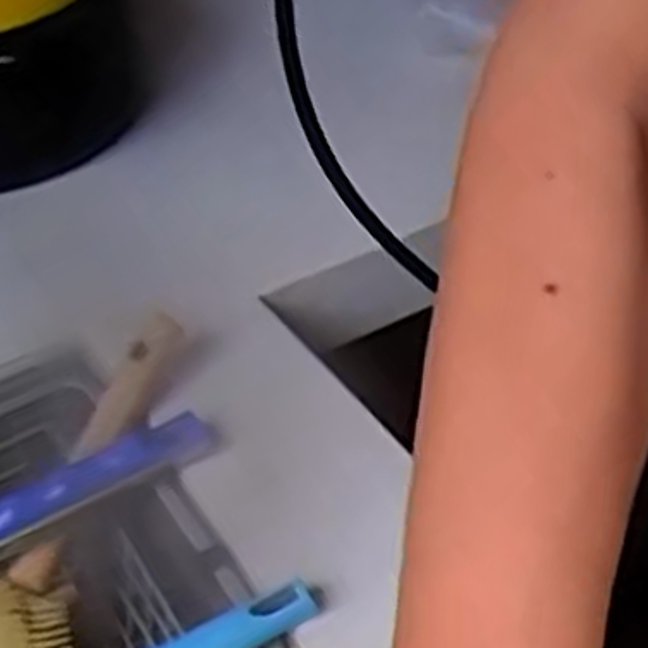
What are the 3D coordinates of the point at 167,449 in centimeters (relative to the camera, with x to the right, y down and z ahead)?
(-7.3, 5.9, 56.5)

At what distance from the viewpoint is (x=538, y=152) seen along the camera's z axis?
0.31 m

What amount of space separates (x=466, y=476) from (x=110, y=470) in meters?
0.27

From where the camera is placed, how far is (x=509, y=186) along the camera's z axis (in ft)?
1.06

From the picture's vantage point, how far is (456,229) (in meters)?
0.34

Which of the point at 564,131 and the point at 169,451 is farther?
the point at 169,451

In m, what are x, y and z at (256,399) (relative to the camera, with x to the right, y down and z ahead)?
(-0.032, 0.036, 0.584)

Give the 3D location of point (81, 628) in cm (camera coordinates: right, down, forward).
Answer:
(-14.7, 18.5, 73.1)

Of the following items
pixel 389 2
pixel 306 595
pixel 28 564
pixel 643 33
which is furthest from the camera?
pixel 389 2

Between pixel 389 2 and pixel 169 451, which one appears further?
pixel 389 2

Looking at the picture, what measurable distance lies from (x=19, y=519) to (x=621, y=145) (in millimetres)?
342

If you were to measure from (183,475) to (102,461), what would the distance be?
0.128 feet

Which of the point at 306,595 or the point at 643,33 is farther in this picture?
the point at 306,595

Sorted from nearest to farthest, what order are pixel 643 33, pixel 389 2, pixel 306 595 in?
1. pixel 643 33
2. pixel 306 595
3. pixel 389 2

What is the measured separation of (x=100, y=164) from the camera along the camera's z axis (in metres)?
0.78

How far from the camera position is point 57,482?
21.23 inches

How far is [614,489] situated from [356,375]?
418mm

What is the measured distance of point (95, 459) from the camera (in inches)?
21.55

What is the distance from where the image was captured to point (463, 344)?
1.099ft

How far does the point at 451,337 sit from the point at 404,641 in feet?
0.27

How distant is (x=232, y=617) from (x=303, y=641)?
30mm

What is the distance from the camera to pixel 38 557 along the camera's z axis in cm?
55.3

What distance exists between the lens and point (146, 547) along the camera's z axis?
1.844ft
